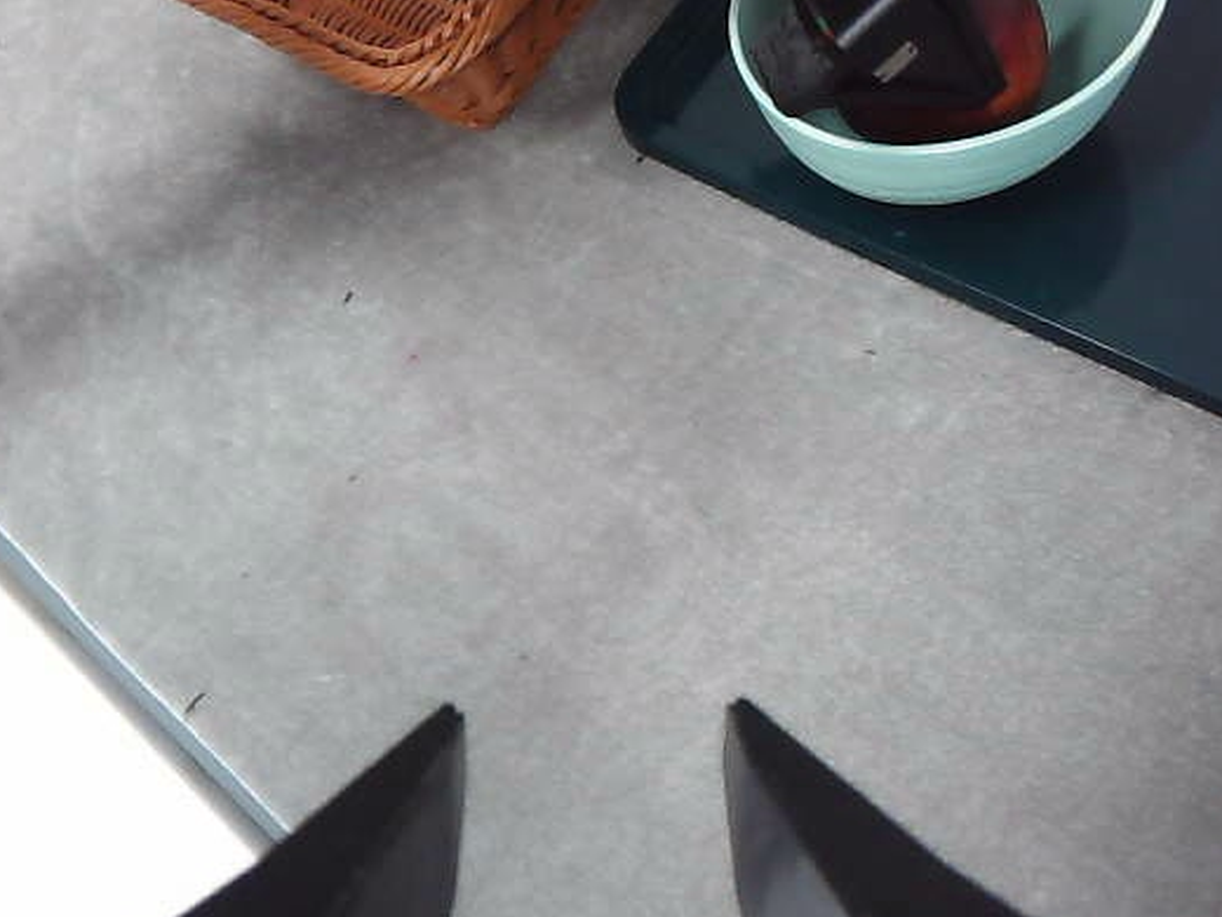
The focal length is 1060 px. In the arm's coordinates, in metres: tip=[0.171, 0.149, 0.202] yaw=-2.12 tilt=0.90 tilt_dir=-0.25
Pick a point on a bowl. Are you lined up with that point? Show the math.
Bowl: at (948, 158)
Where the gripper would land if lowered straight down: (827, 903)
Gap right in the picture ~ 0.058 m
Gap up in the picture ~ 0.179 m
Picture right, in the arm's axes = (cos(yaw), sin(yaw)) = (cos(-2.12), sin(-2.12)) = (-0.522, -0.853)
Picture up, in the arm's axes = (-sin(yaw), cos(yaw)) = (0.853, -0.522)
Move = gap right * picture right + gap up * picture up = 0.058 * (-0.522, -0.853) + 0.179 * (0.853, -0.522) = (0.122, -0.143) m
Target = tip + move = (0.171, 0.149) + (0.122, -0.143) = (0.293, 0.006) m
Distance to move = sqrt(0.122**2 + (-0.143)**2) = 0.188 m
Lined up (within 0.02 m)? 0.188 >= 0.02, so no
